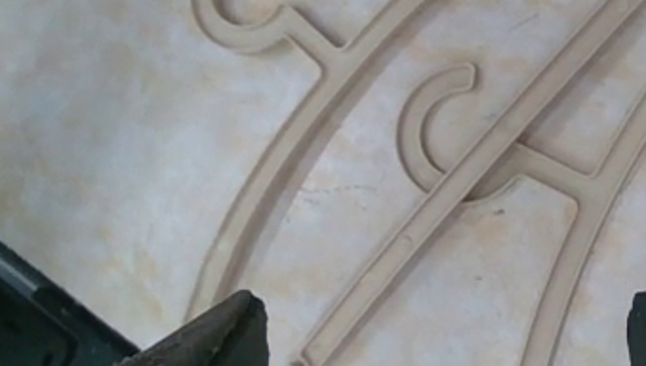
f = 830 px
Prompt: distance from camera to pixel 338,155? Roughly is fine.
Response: 49 centimetres

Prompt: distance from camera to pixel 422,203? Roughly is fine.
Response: 46 centimetres

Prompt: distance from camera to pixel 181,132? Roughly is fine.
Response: 53 centimetres

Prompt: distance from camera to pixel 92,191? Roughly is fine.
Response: 56 centimetres

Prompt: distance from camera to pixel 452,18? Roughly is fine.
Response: 47 centimetres

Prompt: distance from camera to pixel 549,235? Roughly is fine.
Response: 43 centimetres

